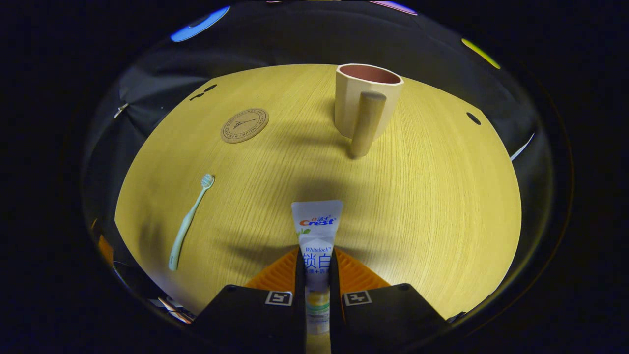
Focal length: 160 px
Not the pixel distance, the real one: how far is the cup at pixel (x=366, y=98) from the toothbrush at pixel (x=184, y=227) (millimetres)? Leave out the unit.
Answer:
266
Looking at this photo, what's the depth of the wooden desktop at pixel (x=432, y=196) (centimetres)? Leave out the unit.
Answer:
15.5
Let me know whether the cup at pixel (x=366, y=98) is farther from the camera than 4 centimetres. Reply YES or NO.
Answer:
YES.
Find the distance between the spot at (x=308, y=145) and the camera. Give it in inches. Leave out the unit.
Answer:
8.0
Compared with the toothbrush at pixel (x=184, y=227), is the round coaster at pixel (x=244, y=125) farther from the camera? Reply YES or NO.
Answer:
YES.
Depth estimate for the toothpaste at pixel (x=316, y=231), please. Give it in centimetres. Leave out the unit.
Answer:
13.1
